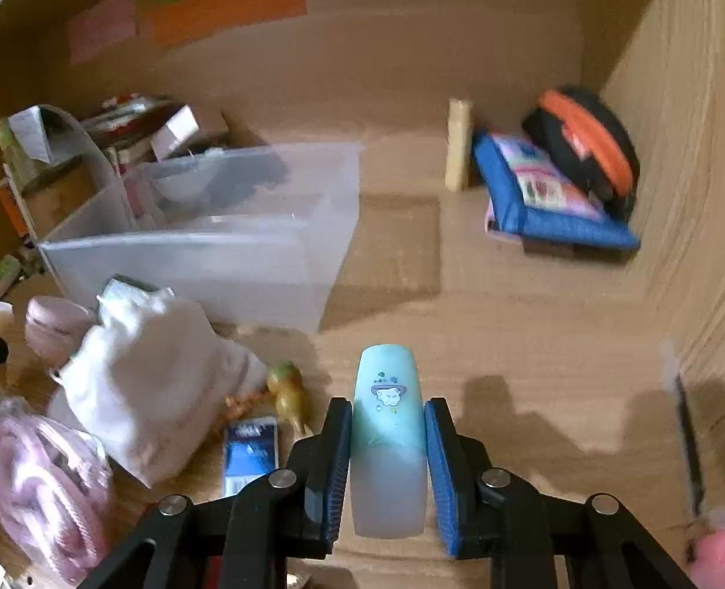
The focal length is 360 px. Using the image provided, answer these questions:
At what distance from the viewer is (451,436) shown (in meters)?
0.088

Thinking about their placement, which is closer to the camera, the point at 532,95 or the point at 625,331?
the point at 625,331

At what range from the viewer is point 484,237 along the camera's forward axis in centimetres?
30.8

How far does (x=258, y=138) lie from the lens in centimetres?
42.3

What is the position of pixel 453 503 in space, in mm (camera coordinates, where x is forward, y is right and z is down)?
(65, 19, 44)

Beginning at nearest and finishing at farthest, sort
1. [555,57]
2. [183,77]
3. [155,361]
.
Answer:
[155,361] < [555,57] < [183,77]

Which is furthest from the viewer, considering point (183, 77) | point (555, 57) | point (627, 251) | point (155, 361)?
point (183, 77)

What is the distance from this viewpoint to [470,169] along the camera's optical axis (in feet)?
1.276

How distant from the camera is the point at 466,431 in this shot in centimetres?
16.6

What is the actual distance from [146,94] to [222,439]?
1.555 ft

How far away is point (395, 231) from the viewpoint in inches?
12.70

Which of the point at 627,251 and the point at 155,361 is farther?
the point at 627,251

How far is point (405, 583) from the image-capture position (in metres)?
0.111

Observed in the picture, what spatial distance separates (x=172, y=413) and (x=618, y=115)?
0.409 m

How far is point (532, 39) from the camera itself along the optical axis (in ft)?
0.978

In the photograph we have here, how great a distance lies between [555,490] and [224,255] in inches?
8.34

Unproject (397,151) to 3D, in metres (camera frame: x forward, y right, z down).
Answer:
(0.417, 0.041, -0.176)

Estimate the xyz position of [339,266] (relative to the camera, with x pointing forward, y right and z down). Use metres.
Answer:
(0.272, -0.017, -0.021)

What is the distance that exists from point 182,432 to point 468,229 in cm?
28.1

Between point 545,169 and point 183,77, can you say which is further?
point 183,77

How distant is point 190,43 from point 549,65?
432mm

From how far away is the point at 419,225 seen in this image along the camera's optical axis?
12.94 inches

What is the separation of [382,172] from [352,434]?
1.257ft
